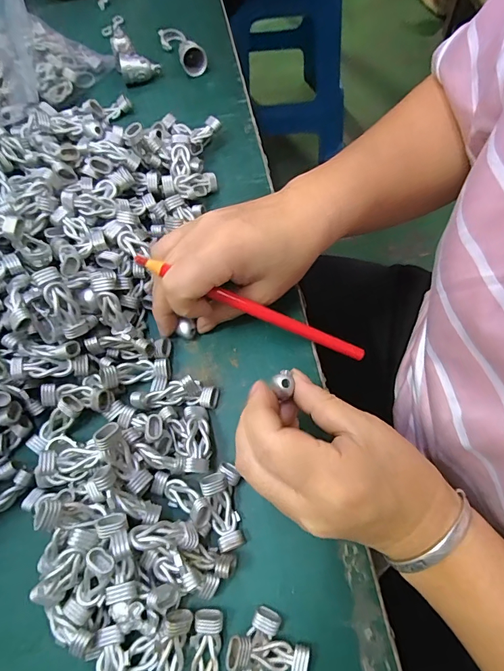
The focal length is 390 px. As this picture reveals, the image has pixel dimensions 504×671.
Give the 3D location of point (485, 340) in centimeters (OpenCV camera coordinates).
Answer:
(13.3, 0.4, 21.3)

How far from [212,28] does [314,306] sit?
0.315 meters

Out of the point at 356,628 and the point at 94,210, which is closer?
the point at 356,628

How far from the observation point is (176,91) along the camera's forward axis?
1.336 ft

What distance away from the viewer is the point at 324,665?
0.657ft

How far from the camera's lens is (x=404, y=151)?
28.0 cm

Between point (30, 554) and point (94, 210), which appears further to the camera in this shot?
point (94, 210)

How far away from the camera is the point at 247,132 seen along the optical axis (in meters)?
0.375

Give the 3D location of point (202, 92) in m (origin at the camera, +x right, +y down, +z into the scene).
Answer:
(-0.046, -0.237, 0.406)

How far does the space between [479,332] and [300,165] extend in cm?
115.2

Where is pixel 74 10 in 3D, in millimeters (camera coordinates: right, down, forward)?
(-195, -359, 474)

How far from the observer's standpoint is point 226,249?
23.2 cm

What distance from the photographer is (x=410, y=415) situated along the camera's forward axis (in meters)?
0.336

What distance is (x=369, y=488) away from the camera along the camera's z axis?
0.554ft

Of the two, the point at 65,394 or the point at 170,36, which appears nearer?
the point at 65,394

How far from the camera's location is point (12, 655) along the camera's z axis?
0.220 meters

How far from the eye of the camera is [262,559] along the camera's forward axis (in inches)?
9.01

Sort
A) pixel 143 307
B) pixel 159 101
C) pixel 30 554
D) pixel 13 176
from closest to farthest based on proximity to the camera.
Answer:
1. pixel 30 554
2. pixel 143 307
3. pixel 13 176
4. pixel 159 101

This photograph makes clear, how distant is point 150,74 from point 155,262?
27.2 centimetres

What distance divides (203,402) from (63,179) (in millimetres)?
198

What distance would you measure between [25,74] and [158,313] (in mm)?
279

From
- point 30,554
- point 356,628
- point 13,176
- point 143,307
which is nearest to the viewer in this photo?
point 356,628

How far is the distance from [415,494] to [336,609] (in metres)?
0.091
